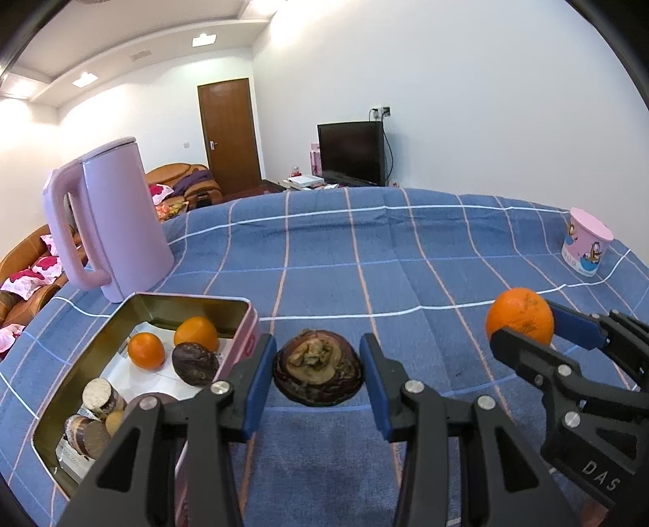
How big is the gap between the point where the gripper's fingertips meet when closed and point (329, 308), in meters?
0.10

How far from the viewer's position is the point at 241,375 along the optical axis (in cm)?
8.5

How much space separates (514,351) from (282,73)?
336.8 cm

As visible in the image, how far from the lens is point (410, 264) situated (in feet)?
0.93

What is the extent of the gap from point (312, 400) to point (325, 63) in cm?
243.9

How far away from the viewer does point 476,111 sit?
2.657 feet

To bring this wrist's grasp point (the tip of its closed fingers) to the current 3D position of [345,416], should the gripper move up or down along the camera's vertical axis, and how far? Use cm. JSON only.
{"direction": "down", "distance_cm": 5.5}

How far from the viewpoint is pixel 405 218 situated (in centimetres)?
32.4

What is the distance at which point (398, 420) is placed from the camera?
0.07m

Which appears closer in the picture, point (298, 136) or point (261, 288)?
point (261, 288)

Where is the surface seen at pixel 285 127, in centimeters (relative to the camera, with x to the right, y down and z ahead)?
(-41.0, -191.6, 273.5)

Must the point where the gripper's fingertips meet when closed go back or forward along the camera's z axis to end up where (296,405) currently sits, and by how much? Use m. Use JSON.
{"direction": "forward", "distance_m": 0.022}

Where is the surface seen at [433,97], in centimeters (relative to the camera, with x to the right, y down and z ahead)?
(63.6, -98.5, 97.9)

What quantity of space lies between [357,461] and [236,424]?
0.310 ft

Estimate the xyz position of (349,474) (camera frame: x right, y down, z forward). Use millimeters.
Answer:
(18, 113, 108)

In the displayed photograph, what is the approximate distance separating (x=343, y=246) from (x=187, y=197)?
116.76 inches

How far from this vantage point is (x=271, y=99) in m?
2.77

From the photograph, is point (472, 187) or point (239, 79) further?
point (239, 79)

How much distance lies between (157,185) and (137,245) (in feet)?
10.68

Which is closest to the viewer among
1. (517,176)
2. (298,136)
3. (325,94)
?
(517,176)

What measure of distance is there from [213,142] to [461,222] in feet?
13.62

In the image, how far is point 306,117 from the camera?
87.55 inches

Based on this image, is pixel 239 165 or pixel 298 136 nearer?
pixel 298 136

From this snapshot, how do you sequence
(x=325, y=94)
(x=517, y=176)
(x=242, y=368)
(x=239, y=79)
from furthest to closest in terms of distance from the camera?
(x=239, y=79) → (x=325, y=94) → (x=517, y=176) → (x=242, y=368)

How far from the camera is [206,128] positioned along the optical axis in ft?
10.39

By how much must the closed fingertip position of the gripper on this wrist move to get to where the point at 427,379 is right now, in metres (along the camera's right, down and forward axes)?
(0.080, 0.040, 0.026)

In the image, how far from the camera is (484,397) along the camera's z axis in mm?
63
